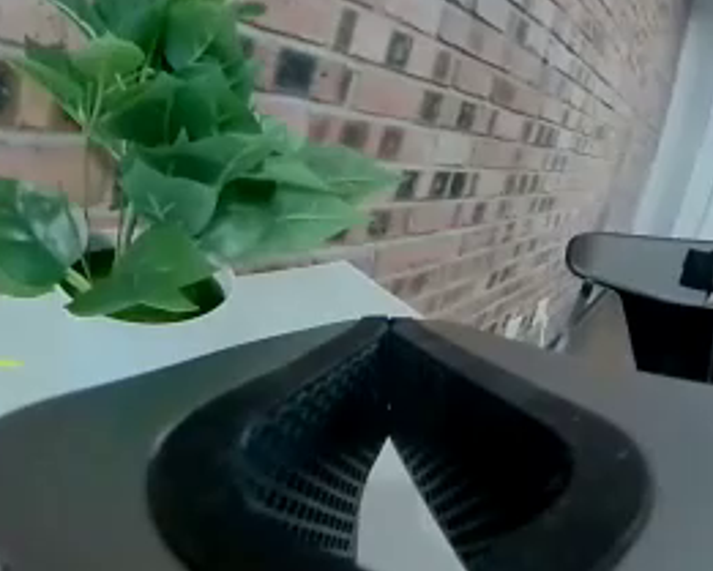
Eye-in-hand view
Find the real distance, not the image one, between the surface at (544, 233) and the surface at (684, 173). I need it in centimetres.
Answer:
roughly 219.3 cm
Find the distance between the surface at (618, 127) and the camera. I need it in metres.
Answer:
The depth is 1.345 m.
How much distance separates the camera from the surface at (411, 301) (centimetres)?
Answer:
75.3 cm from the camera.
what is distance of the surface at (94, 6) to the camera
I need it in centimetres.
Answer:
Close to 17.0 cm.
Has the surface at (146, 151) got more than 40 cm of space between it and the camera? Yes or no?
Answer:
No.
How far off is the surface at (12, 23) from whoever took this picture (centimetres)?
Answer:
The surface at (12, 23) sits about 19.8 cm away.
